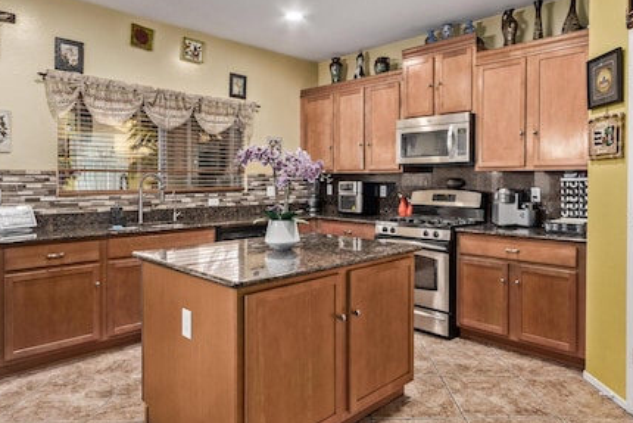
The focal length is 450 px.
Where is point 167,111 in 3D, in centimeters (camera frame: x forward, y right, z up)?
(419, -138, 94)

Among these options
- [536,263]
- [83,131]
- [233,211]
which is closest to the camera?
[536,263]

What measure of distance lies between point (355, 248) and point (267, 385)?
34.6 inches

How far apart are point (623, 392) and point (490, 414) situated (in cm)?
77

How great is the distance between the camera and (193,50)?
14.3ft

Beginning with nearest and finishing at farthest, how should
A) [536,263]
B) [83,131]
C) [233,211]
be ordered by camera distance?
[536,263]
[83,131]
[233,211]

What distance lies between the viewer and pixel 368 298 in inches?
91.6

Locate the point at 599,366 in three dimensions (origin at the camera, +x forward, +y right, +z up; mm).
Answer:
(2766, 1720, -929)

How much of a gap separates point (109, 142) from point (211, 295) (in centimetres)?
266

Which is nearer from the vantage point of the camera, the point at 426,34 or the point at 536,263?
the point at 536,263

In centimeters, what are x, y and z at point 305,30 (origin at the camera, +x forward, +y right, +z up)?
(427, -10, 176)

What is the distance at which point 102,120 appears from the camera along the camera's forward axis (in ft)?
12.5

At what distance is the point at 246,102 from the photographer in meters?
4.80

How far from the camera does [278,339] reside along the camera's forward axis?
1921mm

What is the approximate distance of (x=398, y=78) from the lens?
4.44m

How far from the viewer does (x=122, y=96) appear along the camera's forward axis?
3.90 metres

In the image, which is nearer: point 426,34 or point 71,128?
point 71,128

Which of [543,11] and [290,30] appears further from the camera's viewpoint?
[290,30]

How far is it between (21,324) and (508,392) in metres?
3.09

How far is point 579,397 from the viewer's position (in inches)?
106

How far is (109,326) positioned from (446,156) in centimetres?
302

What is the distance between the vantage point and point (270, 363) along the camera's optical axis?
74.7 inches

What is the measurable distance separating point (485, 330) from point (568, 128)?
5.43 ft
